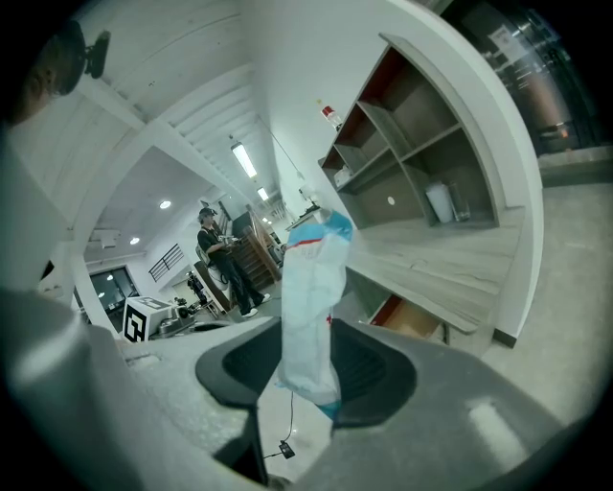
From the lens, the point at column 256, row 169 is about 3.2 metres away.
In this image, the depth of the point at column 348, row 290 is roughly 1.2 metres.
Looking at the point at column 218, row 167 and the point at column 430, row 197, the camera sits closer to the point at column 430, row 197.
Comparing the point at column 357, row 219 and the point at column 208, row 179, the more distant object is the point at column 208, row 179.
From the viewpoint of this photo, the point at column 228, row 301 is 2.9 metres away.
In the real scene, the point at column 430, row 197 and the point at column 218, row 167 are separated by 3.3 metres, point to point.
